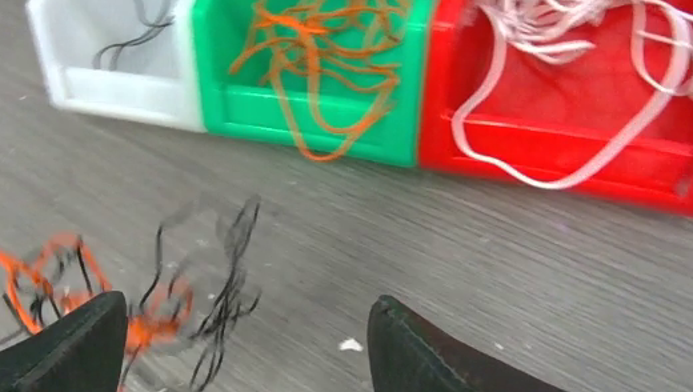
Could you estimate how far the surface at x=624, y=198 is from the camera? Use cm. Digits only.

25.8

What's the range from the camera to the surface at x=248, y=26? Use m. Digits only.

0.316

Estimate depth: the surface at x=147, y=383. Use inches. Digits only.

11.7

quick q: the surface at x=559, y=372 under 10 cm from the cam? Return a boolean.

False

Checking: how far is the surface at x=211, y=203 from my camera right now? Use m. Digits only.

0.334

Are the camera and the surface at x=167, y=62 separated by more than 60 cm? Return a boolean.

False

